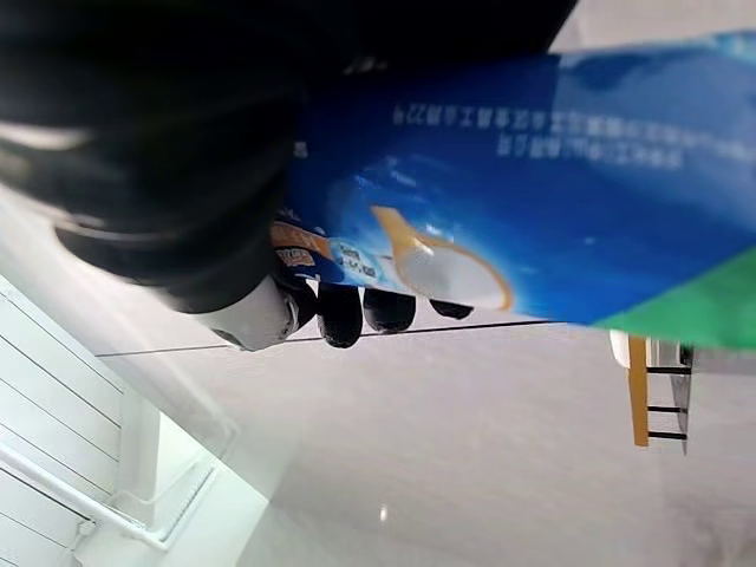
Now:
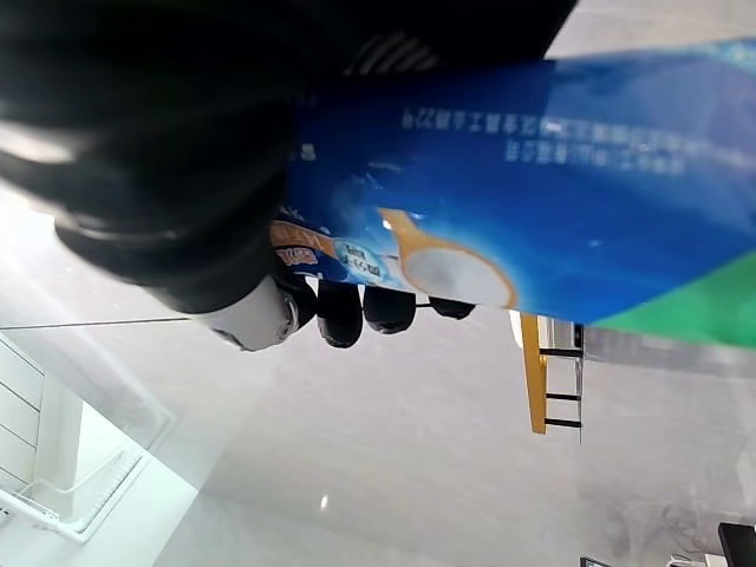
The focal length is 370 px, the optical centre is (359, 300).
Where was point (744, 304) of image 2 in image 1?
on the gripper
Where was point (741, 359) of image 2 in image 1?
out of view
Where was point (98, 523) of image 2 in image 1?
[178, 532]
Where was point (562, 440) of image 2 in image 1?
[652, 450]
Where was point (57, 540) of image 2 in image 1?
[143, 548]
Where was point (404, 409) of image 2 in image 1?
[483, 421]
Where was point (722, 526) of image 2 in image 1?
out of view
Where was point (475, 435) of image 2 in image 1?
[558, 446]
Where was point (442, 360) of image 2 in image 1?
[524, 374]
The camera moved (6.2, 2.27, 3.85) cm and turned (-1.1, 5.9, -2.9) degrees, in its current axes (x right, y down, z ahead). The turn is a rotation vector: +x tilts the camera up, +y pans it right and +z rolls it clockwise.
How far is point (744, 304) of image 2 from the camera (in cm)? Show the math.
Same point in image 1: it moves with the camera, so can't triangulate
Estimated depth ~ 5.8 cm
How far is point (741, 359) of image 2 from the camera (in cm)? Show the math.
Same point in image 1: out of view, so can't triangulate
Estimated depth ~ 38.7 cm
